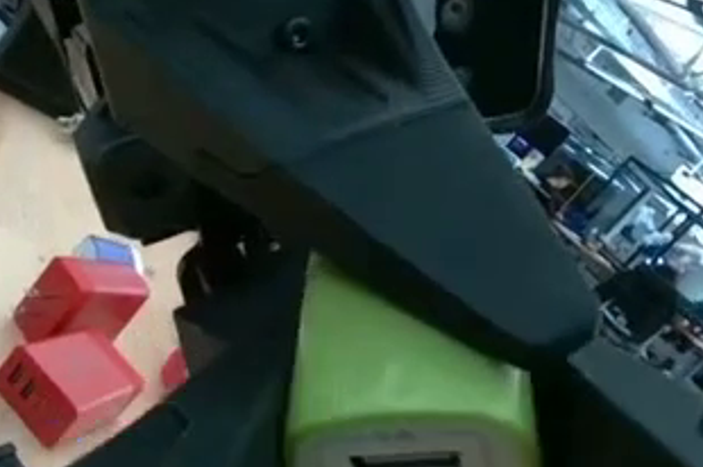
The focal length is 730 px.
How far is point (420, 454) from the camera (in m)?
0.080
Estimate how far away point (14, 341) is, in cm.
39.2
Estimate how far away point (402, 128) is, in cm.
9.7
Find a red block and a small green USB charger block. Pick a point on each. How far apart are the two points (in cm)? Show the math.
Red block: pixel (66, 381), depth ≈ 34.8 cm
Small green USB charger block: pixel (413, 461), depth ≈ 8.1 cm
Difference across the image ≈ 14.5 cm
Depth difference = 34.8 - 8.1 = 26.7 cm
Total distance = √(difference across the image² + depth difference²) = √(14.5² + 26.7²) = 30.4 cm
